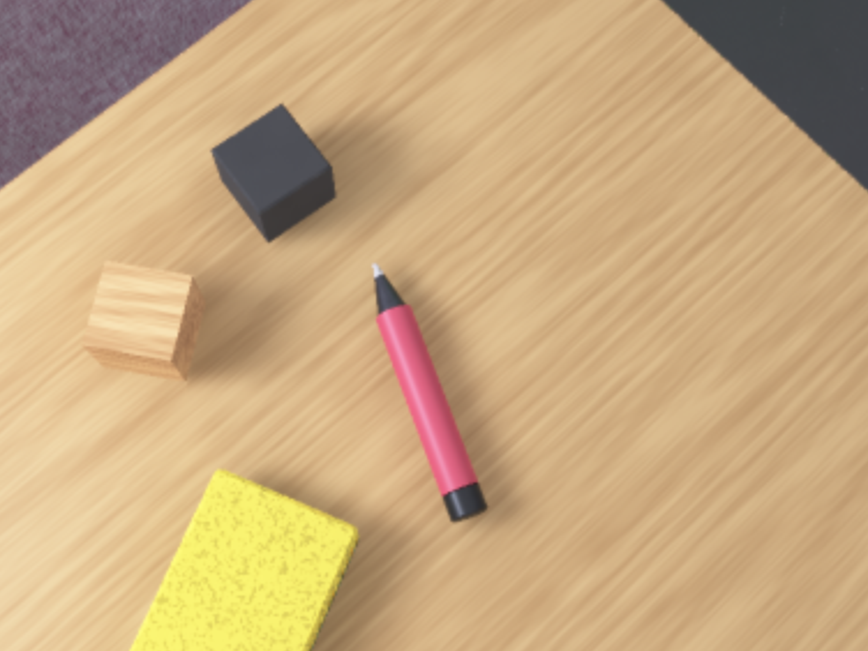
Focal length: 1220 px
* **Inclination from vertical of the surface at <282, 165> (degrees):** 90°
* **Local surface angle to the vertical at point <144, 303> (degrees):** 90°
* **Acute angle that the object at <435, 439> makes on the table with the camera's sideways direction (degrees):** 69°
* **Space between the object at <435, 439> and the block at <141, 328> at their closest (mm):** 83 mm
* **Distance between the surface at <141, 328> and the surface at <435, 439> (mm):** 143 mm
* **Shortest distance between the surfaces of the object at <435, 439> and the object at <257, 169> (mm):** 43 mm
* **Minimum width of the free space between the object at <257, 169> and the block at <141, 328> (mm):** 42 mm
